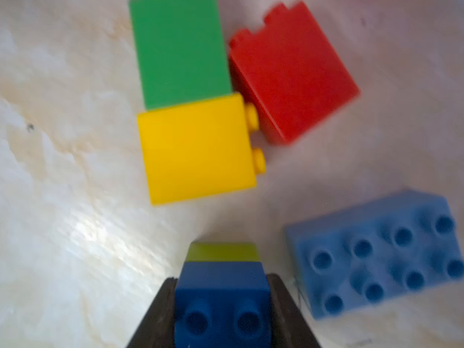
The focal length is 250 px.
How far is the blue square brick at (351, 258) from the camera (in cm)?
9.8
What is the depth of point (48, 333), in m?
0.12
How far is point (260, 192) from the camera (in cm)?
12.1
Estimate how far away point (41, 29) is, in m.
0.12
